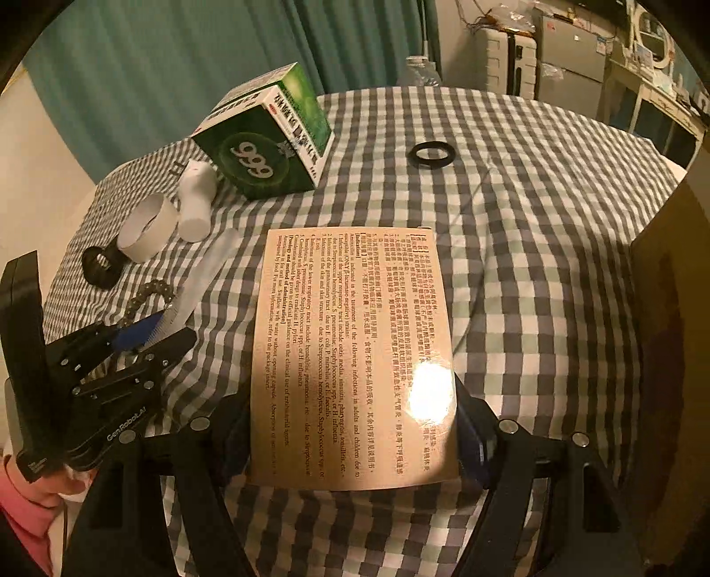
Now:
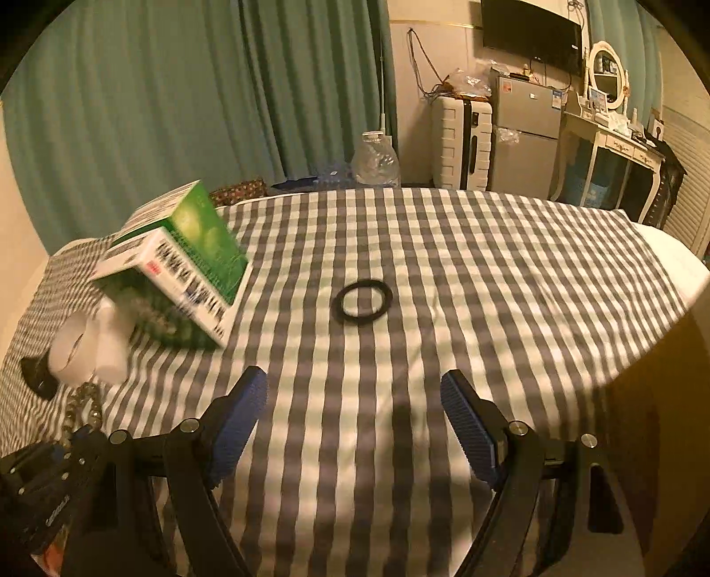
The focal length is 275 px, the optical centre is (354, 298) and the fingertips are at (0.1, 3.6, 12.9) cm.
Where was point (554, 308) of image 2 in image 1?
[583, 182]
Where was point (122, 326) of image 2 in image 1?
[207, 188]
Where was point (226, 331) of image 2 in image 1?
[318, 175]
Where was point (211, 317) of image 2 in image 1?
[309, 158]
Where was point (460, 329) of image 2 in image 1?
[509, 178]
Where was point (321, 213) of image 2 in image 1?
[389, 102]
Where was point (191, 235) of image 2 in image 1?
[295, 96]
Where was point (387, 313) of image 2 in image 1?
[452, 162]
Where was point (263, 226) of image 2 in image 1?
[338, 111]
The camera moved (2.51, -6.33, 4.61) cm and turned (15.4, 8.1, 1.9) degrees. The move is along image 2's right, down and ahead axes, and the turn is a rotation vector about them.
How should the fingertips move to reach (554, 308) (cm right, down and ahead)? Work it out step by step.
In image 1: (583, 182)
Lens distortion: too large to triangulate
Depth by eye ≈ 15.7 cm
Right of the camera ≈ 14.2 cm
Down from the camera ≈ 0.7 cm
From the fingertips = (right, down, depth) − fingertips = (14.2, 0.7, 15.7) − (0.1, 3.6, 12.9) = (14.1, -2.9, 2.8) cm
Between the fingers? no
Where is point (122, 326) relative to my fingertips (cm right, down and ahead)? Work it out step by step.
In image 1: (207, 188)
Lens distortion: too large to triangulate
Depth by eye ≈ 17.6 cm
Right of the camera ≈ -20.4 cm
Down from the camera ≈ 2.5 cm
From the fingertips = (right, down, depth) − fingertips = (-20.4, 2.5, 17.6) − (0.1, 3.6, 12.9) = (-20.5, -1.1, 4.7) cm
Between the fingers? no
